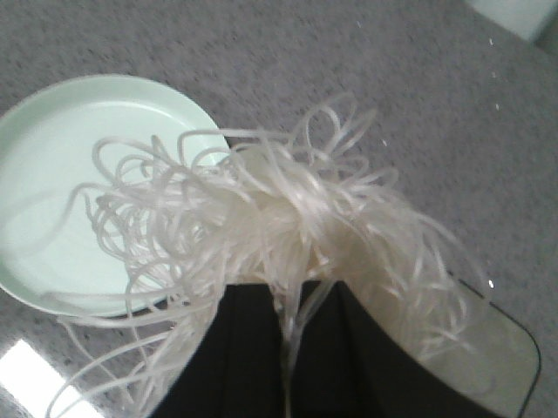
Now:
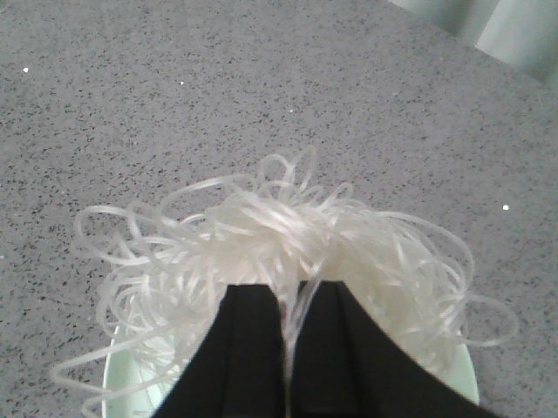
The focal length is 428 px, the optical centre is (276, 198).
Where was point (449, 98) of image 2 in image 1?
out of view
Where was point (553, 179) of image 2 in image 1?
[339, 32]
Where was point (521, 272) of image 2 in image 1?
[298, 108]
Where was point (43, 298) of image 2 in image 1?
out of view
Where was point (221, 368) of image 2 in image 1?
on the gripper
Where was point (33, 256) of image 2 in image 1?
out of view
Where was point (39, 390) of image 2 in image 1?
out of view
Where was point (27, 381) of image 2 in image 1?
out of view
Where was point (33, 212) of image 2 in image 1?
out of view
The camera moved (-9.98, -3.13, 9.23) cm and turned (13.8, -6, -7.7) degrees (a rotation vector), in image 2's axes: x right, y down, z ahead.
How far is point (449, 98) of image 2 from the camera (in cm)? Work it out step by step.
Same point in image 1: out of view, so can't triangulate
Depth by eye ≈ 40.1 cm
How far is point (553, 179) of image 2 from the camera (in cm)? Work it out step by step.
Same point in image 1: (339, 32)
Lens distortion: small
Without the rotation = (339, 32) rotated by (-13.8, 6, 7.7) degrees = (395, 152)
Parallax in x = 395 - 553 = -158 px
Pixels from centre = 395 - 276 = 119 px
Depth = (focal length × move right - pixels from centre × move ahead) / parallax = (428 × (-9.98) - 119 × 9.23) / (-158) = (-4271.44 - 1098.37) / (-158) = -5369.81 / (-158) = 34.0 cm
